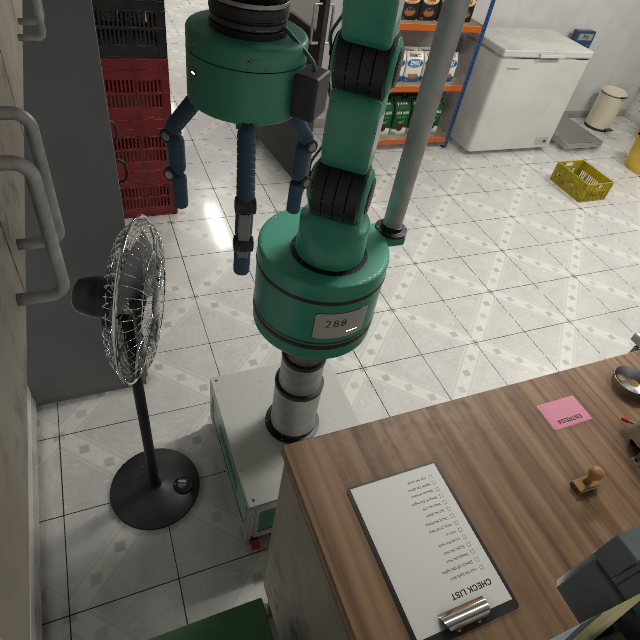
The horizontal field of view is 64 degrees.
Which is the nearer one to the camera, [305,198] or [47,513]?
[47,513]

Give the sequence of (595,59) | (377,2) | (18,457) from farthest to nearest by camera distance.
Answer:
(595,59) → (377,2) → (18,457)

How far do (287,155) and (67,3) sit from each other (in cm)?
249.0

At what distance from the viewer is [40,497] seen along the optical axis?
1.87 meters

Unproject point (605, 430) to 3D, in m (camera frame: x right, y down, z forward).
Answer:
(0.725, 0.281, 1.302)

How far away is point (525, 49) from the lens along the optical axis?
3835 mm

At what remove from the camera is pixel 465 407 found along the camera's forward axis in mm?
1290

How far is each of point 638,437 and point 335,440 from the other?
29.15 inches

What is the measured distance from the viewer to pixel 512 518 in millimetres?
1096

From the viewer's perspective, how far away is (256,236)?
10.340ft

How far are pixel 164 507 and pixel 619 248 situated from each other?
3454 millimetres

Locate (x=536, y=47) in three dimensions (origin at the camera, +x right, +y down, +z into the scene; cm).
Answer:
(165.3, -208.1, 391.6)

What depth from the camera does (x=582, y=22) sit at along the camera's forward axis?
456.8cm

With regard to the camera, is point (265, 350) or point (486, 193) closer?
point (265, 350)

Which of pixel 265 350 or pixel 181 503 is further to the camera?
pixel 265 350

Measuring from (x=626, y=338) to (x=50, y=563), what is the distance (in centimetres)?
304.1

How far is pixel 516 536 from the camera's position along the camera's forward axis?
106.9cm

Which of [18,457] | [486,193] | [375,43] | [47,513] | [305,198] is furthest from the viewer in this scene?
[486,193]

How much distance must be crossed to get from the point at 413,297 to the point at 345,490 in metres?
1.99

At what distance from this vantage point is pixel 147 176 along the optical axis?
2957 mm

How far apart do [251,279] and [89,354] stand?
1.05 metres

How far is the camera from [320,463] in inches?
44.20

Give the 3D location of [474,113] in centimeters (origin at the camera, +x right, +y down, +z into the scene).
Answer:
(125.6, -167.8, 416.7)
